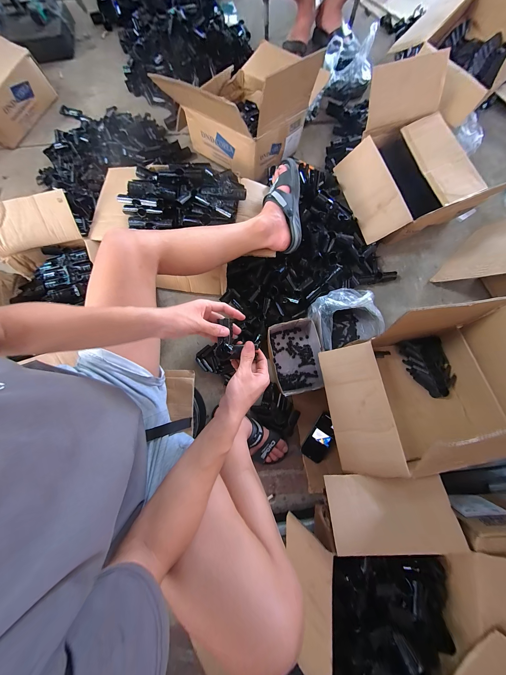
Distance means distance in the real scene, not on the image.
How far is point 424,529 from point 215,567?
17.19 inches

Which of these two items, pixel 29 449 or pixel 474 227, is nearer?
pixel 29 449

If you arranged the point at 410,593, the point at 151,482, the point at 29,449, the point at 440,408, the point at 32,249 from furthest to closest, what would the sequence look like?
the point at 32,249 → the point at 440,408 → the point at 410,593 → the point at 151,482 → the point at 29,449

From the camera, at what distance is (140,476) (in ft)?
1.23

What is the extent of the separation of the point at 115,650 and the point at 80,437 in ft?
0.66

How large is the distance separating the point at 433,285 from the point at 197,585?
1.01m

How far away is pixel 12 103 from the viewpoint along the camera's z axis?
2.743 feet

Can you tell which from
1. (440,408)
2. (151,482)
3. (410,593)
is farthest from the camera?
(440,408)

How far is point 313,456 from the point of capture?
26.57 inches

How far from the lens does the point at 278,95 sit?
24.46 inches

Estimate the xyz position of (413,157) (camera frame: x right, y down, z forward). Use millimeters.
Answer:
(520, -584, 713)

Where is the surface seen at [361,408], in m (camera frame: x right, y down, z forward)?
(0.266, 0.175, 0.542)

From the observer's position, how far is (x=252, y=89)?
81.3 cm

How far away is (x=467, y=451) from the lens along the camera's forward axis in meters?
0.46

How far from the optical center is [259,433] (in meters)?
0.61

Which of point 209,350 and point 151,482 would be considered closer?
point 151,482

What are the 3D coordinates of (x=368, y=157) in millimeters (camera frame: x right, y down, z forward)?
(371, -574, 704)

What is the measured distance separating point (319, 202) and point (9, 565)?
33.17 inches

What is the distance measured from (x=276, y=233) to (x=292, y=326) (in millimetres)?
288

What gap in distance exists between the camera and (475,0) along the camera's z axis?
0.80 m

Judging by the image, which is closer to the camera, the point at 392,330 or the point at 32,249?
the point at 392,330

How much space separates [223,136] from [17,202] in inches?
25.24

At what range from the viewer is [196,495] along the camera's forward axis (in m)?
0.33
